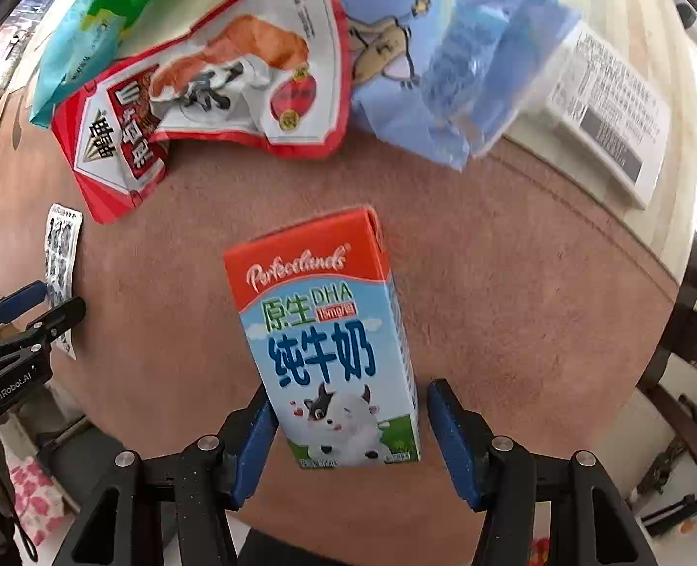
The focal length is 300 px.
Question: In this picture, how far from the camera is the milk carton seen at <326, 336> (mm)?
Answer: 87 mm

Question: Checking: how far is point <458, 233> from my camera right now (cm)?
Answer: 9.6 cm

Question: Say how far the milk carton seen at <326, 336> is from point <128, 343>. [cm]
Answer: 12.3 cm

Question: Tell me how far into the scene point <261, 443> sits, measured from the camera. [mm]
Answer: 83 mm

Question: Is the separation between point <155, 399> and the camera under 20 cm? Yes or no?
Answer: yes

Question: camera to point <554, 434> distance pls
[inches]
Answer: 3.8 in

